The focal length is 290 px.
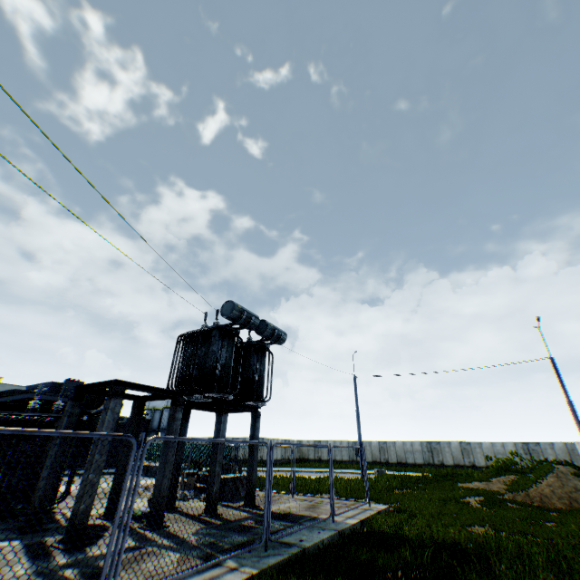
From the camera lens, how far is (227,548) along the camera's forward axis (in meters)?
6.62

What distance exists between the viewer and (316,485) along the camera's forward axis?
643 inches

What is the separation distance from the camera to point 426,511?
430 inches

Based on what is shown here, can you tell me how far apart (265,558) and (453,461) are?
43092mm

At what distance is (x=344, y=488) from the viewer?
14.7 m

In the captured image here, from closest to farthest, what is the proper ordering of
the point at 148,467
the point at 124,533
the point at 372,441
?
1. the point at 124,533
2. the point at 148,467
3. the point at 372,441

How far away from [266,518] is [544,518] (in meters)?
10.8

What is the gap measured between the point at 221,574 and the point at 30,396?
30529 mm

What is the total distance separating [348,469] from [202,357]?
98.7 feet

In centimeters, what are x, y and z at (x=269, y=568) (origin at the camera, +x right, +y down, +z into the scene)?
(-40, 551, 573)

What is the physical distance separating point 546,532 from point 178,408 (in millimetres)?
11973

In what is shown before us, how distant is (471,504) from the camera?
11.2 meters

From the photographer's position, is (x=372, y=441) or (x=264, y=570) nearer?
(x=264, y=570)

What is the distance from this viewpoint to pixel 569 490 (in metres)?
13.1

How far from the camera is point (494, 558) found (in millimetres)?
6484

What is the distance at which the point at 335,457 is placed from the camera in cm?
4653

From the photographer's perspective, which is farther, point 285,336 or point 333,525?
point 285,336

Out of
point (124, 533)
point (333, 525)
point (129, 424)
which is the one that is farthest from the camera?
point (129, 424)

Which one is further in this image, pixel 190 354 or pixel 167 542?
pixel 190 354

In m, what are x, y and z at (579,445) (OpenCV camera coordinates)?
(31.68, 17.01, 31.73)

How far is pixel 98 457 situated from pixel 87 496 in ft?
2.66

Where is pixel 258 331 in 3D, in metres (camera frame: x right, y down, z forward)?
(-1.51, 1.99, 14.02)

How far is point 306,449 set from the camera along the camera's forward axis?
49469 mm
